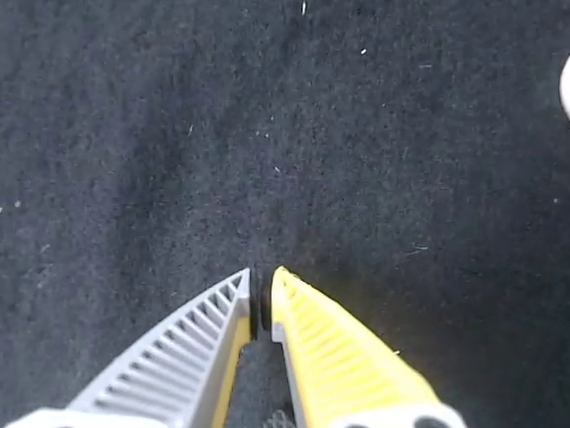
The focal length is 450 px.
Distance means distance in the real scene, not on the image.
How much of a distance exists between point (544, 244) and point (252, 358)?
9.7 centimetres

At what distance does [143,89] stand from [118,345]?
0.296ft

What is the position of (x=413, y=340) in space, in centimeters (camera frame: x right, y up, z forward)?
(4.0, -3.9, 13.9)

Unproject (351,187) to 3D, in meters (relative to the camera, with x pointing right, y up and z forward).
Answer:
(0.022, 0.009, 0.148)

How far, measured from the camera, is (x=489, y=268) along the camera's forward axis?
0.137 metres

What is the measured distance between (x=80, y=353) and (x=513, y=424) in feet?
0.456

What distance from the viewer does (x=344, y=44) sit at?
155mm

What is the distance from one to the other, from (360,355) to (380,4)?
118mm

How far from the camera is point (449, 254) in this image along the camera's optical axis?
0.140m

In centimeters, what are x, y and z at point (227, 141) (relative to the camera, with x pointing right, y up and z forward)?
(-2.0, 2.5, 15.8)

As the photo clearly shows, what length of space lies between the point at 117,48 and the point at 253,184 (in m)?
0.074

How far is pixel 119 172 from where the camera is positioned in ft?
0.526

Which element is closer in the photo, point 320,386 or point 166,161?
point 320,386

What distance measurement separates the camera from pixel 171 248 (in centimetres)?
15.4

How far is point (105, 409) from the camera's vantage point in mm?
82

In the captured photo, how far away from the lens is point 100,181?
0.161m

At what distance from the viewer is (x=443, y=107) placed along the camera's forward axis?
146 mm

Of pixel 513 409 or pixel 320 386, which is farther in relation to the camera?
pixel 513 409

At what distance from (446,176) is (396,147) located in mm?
18

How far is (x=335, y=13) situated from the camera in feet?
0.512

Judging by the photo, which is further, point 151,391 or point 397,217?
point 397,217
